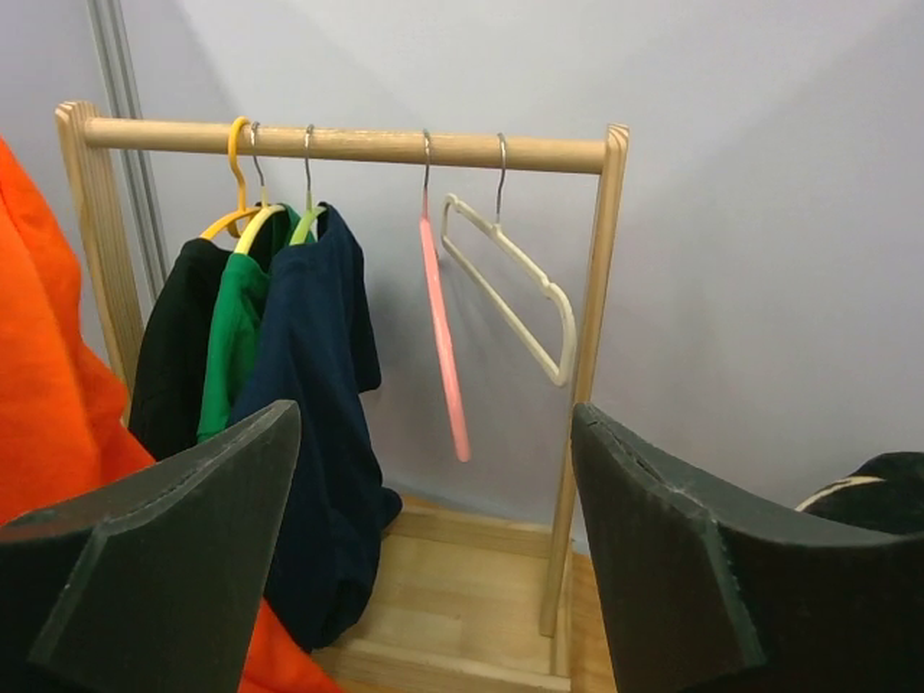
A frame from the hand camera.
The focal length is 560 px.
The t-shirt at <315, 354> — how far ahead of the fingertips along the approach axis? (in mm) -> 197
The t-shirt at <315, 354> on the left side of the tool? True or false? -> True.
